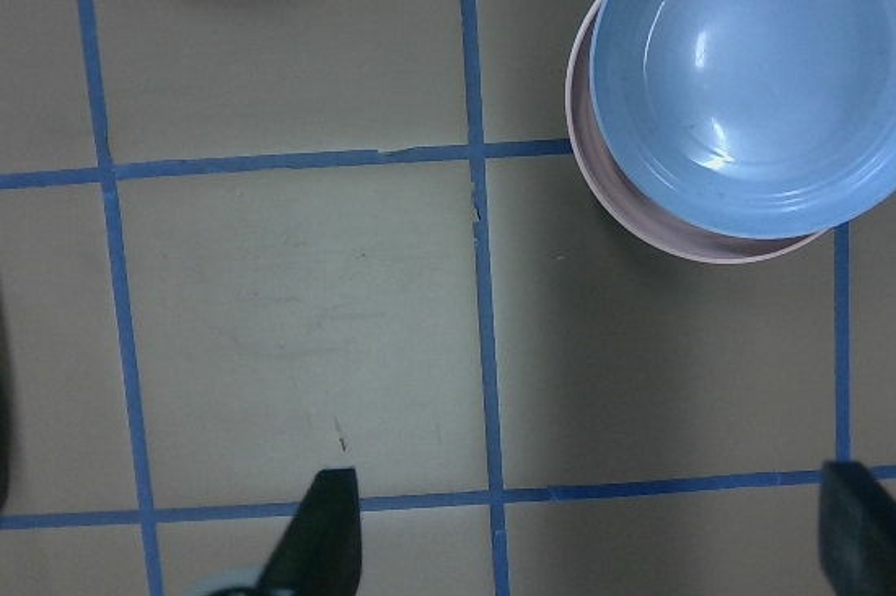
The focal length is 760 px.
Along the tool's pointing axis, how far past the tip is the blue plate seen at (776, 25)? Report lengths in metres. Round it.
Measured along the approach axis, the fingertips are short of the blue plate seen at (776, 25) by 0.28 m.

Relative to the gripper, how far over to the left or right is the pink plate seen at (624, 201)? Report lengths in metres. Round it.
For the fingers to line up with the pink plate seen at (624, 201), the hand should shift 0.05 m to the right.

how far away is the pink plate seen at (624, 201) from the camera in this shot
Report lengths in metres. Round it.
The pink plate seen at (624, 201) has a depth from the camera of 0.48 m.

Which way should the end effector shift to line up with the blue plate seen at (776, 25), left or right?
To line up with the blue plate seen at (776, 25), the gripper must shift right.

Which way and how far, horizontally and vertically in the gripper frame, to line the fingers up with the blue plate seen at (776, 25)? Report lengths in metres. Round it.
To center the blue plate seen at (776, 25) on the tool axis, the gripper moves 0.13 m to the right and 0.13 m up.

